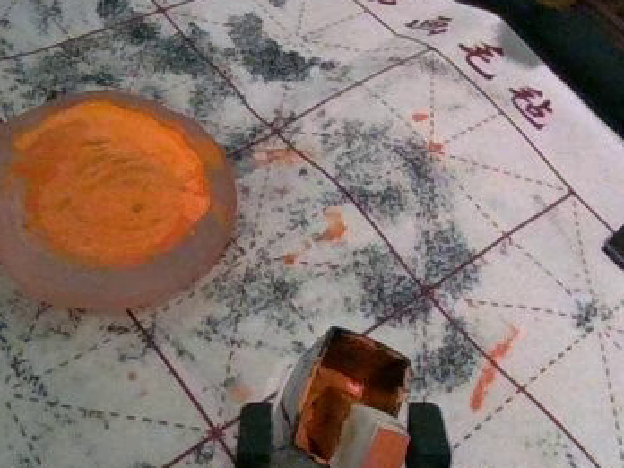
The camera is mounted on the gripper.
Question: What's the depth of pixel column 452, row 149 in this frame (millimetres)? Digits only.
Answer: 318

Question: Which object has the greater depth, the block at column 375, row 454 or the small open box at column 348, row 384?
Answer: small open box

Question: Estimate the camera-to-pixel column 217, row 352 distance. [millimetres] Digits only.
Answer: 249

